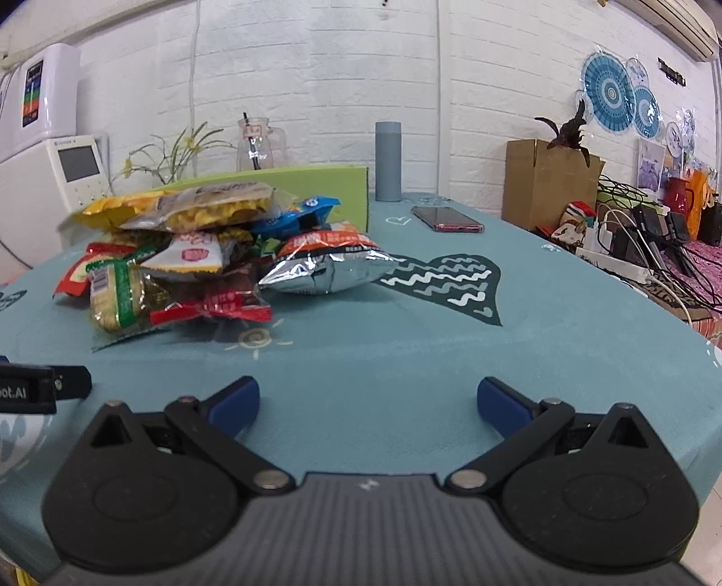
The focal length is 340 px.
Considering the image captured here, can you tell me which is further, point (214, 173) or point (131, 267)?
point (214, 173)

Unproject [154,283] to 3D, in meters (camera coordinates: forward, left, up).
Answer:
(0.200, 0.154, 0.012)

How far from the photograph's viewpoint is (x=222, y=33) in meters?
0.616

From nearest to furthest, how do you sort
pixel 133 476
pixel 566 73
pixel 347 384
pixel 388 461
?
pixel 133 476
pixel 388 461
pixel 347 384
pixel 566 73

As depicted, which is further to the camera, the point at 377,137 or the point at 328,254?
the point at 377,137

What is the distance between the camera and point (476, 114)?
2.687ft

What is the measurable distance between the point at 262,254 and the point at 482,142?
84.3 centimetres

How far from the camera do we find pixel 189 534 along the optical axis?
0.036 metres

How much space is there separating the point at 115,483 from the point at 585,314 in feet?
0.945

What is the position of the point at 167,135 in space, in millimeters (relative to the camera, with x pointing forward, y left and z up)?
(709, 563, 454)

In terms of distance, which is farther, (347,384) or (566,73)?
(566,73)

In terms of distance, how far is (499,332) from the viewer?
0.688 feet

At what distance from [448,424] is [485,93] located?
0.968 metres

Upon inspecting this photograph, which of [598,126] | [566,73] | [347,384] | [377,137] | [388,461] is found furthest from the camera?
[598,126]

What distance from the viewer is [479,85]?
2.567 feet

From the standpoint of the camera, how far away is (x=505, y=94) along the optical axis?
799mm

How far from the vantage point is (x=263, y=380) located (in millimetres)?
166

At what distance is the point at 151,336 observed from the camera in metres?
0.201

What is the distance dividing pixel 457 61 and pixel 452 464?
0.986 m

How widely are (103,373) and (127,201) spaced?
13.4cm

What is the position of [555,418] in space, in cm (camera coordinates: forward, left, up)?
(7.9, -5.0, -3.3)

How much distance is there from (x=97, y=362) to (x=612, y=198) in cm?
113.1

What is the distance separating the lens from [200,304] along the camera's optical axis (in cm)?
18.7
